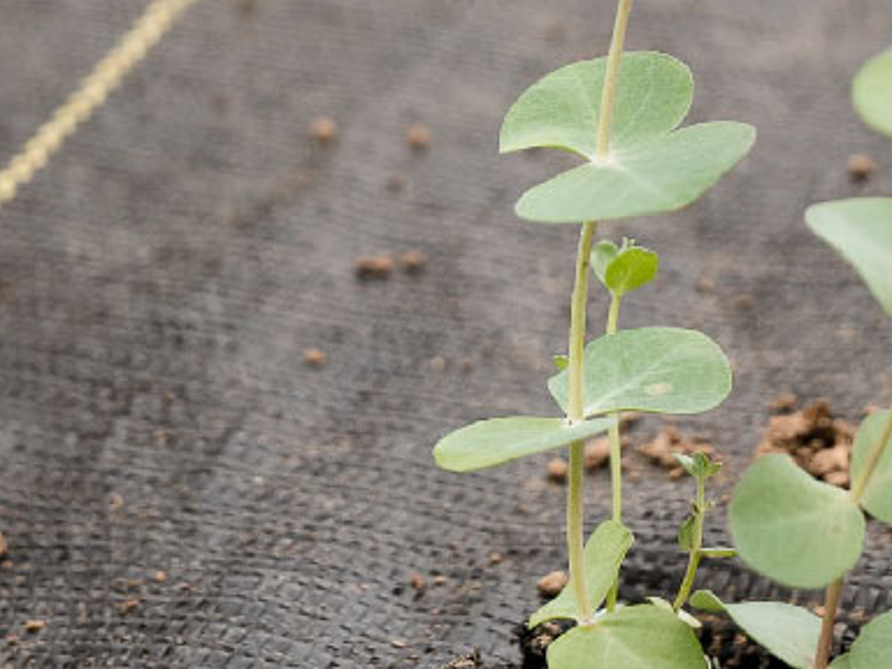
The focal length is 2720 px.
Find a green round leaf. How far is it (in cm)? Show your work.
Pixel: (639, 177)
Endpoints: (516, 214), (756, 140)
Span in the image = √((756 − 516)² + (214 − 140)²) = 251 px
True span ≈ 3.6 cm
Distance from the camera = focal length × true span / span in the image = 2720 × 3.6 / 251 = 39.0 cm
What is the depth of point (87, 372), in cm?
55.7
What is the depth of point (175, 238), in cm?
59.5
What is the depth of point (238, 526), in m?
0.512
